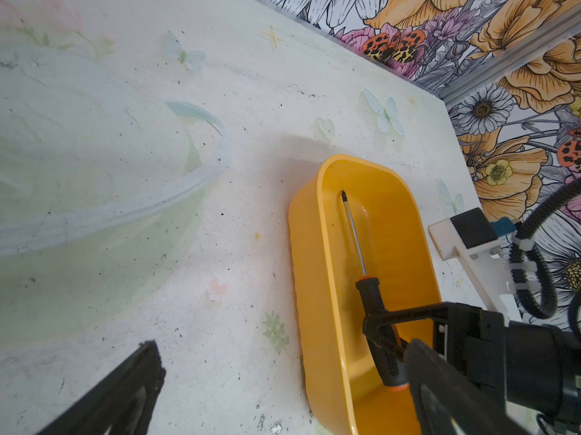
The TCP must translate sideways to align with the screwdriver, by 10 centimetres to the right.
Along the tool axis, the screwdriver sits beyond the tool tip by 9 centimetres.
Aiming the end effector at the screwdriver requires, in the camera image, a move down.
